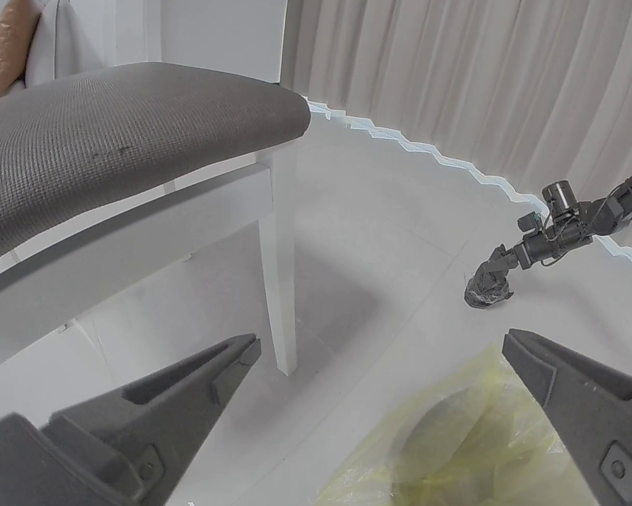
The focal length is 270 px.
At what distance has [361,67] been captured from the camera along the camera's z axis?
131.4cm

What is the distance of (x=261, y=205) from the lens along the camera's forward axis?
21.5 centimetres

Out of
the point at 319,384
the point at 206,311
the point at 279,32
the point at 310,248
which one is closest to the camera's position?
the point at 319,384

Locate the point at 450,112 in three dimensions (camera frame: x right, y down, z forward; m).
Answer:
(0.663, -0.701, 1.105)

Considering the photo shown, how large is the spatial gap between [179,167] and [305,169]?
95.0cm

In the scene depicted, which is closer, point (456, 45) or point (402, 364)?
point (402, 364)

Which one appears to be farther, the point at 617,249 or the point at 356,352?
the point at 617,249

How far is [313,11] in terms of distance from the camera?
136.4 centimetres

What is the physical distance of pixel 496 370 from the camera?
0.782 feet

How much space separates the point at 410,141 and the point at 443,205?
600mm

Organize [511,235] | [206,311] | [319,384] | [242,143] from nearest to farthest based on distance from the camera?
[242,143] → [319,384] → [206,311] → [511,235]

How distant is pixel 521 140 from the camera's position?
926 millimetres

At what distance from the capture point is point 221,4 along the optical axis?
1.224 meters

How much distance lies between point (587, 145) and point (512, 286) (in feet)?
2.511

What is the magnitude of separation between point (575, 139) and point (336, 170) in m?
1.060

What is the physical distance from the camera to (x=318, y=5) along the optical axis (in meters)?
1.321

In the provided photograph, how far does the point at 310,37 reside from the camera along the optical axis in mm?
1492

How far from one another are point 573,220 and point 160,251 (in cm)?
56.0

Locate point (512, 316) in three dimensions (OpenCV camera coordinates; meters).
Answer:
(0.480, 0.180, 0.558)

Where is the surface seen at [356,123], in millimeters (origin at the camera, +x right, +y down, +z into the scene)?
(236, -805, 1534)

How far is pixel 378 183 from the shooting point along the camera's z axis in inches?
39.54

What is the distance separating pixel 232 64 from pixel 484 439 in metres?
2.133
